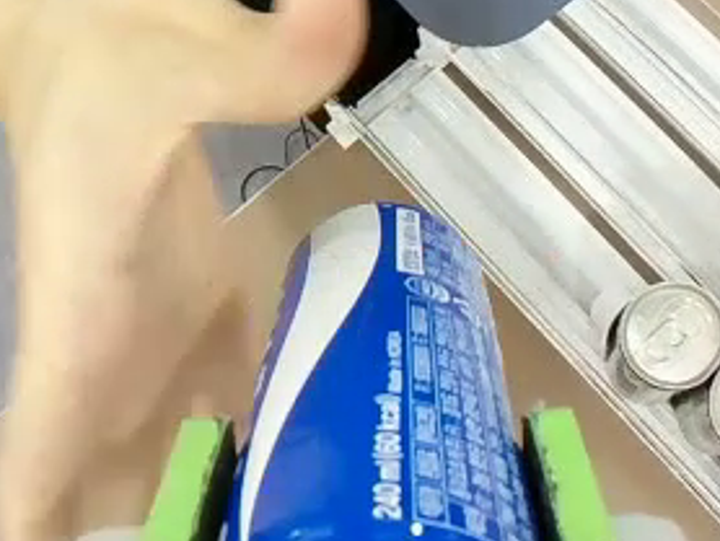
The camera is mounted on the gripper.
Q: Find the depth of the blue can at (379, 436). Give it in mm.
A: It's roughly 126 millimetres from the lens.
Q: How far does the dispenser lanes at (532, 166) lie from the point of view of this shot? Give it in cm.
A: It's about 57.5 centimetres away.
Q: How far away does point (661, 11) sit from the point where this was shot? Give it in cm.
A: It's 57.9 centimetres away.
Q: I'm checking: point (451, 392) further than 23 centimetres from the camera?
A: No.
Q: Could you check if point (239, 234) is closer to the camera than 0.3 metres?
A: No.
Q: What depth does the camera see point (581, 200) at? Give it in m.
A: Maybe 0.569 metres.
